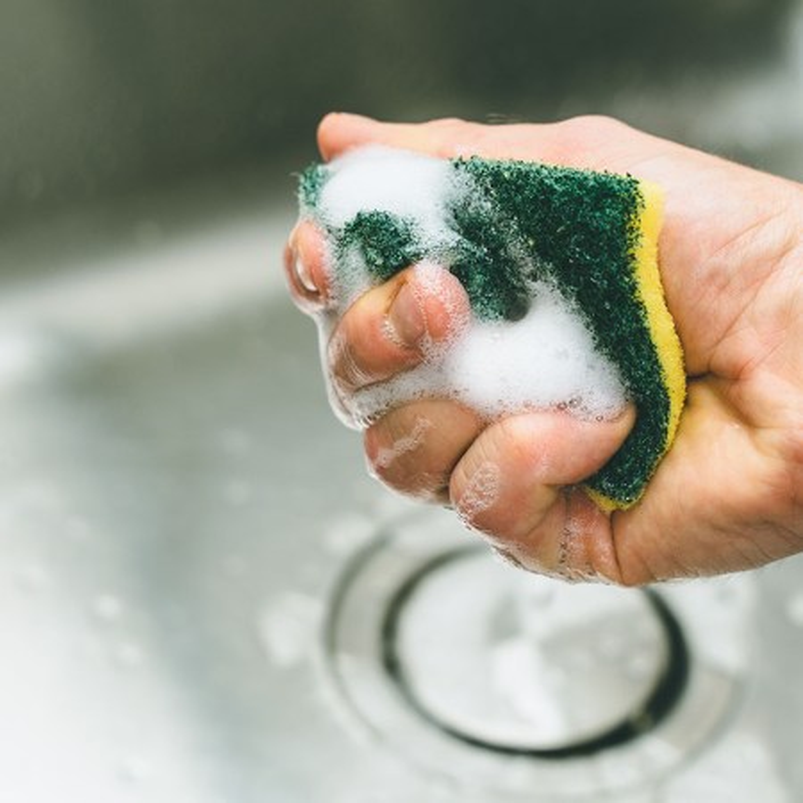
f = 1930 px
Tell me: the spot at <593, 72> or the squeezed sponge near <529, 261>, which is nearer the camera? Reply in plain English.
The squeezed sponge near <529, 261>.
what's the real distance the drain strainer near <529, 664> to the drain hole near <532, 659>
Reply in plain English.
That's roughly 0.2cm.
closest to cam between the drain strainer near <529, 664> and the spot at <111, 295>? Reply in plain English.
The drain strainer near <529, 664> is the nearer one.
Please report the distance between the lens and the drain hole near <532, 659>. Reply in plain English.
Estimated at 52.3cm.
